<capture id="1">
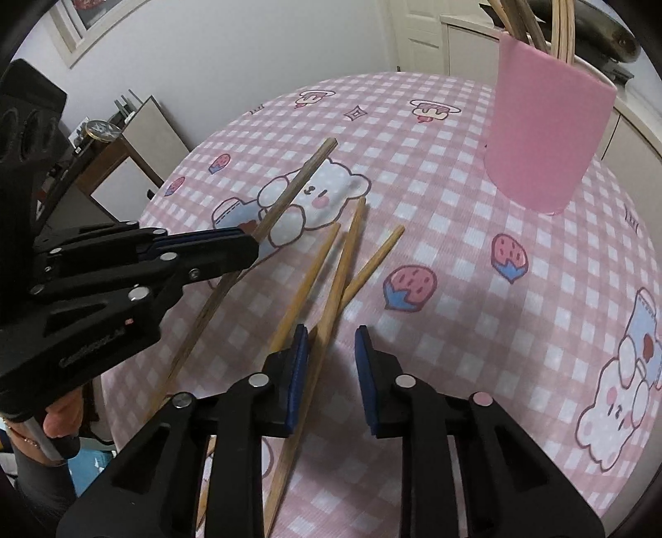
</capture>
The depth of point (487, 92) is 0.210 m.
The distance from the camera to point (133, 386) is 0.145 m.
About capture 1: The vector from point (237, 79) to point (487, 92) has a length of 1.386 m.
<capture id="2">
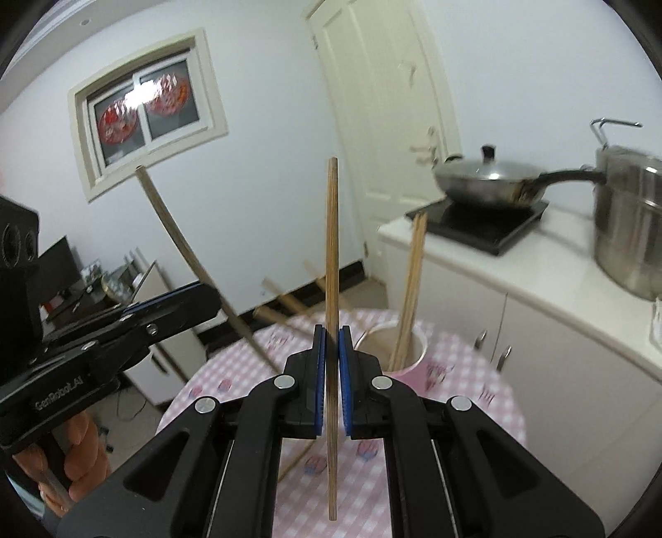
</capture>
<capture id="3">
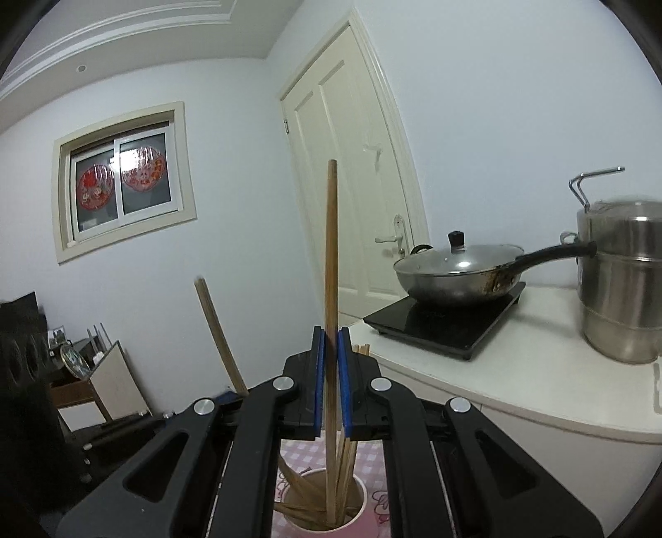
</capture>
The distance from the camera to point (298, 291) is 1.729 m.
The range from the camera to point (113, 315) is 1.111 m.
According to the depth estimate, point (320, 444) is 0.352 m from the camera.
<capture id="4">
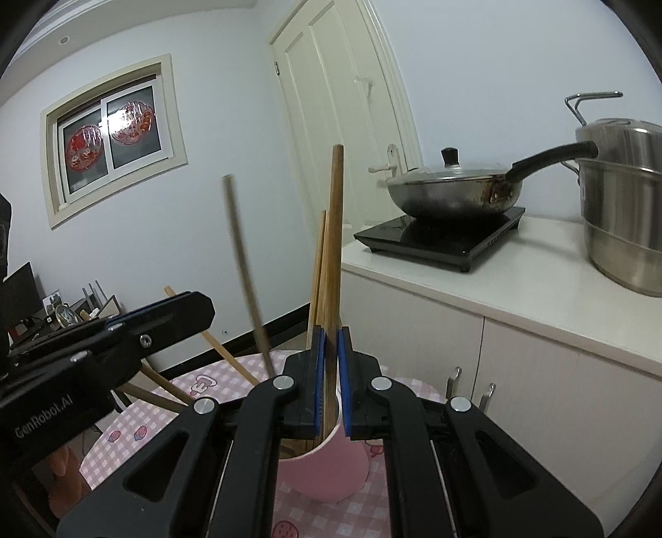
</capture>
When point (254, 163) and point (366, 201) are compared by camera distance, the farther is point (254, 163).
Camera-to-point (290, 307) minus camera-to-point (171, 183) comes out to 0.559 m.
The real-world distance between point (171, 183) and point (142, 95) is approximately 0.724 m.
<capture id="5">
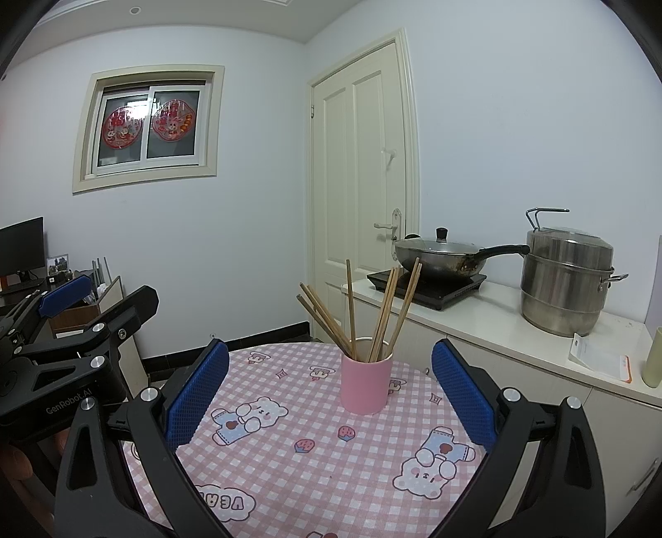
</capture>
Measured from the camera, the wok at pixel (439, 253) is 0.660 m away.
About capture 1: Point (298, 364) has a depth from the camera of 0.090 m.
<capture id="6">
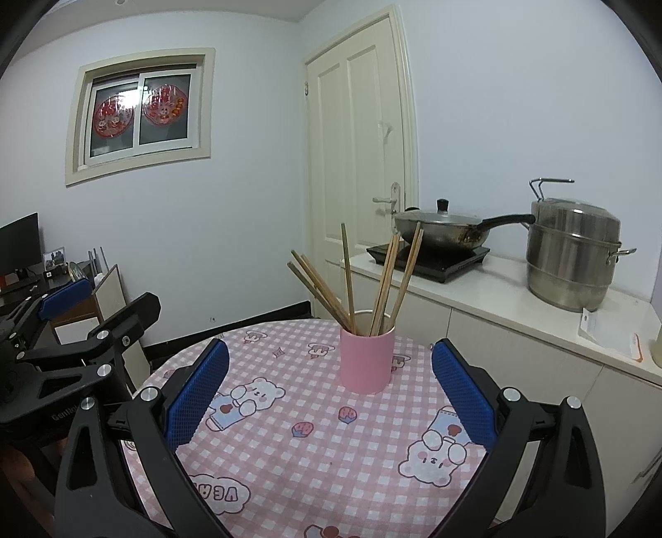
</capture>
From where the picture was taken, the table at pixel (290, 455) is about 0.252 m away.
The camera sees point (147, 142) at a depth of 1.197 m.
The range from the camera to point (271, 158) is 1.639 m.
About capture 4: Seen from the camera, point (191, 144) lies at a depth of 1.240 m.
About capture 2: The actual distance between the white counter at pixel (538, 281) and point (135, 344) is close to 0.507 m.
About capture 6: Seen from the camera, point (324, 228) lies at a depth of 1.730 m.
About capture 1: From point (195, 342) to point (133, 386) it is 0.087 m.
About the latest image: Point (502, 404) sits 0.063 m from the camera.
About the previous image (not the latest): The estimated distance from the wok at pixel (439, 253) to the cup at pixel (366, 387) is 0.450 m.
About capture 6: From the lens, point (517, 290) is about 0.524 m away.
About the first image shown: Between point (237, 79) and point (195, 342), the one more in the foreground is point (195, 342).
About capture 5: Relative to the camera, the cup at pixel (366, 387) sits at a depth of 0.356 m.
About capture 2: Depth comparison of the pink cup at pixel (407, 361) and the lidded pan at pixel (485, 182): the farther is the lidded pan.
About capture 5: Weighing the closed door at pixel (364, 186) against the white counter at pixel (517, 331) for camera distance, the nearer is the white counter.
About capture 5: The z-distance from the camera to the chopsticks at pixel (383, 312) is 0.424 m.
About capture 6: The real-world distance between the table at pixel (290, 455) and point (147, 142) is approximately 1.813 m.
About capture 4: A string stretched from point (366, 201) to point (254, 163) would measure 0.794 m.
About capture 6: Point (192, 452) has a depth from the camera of 0.235 m.
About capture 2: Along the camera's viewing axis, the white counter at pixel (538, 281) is 0.333 m out.
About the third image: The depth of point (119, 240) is 1.143 m.
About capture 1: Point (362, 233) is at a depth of 0.158 m.
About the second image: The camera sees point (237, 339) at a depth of 1.674 m.
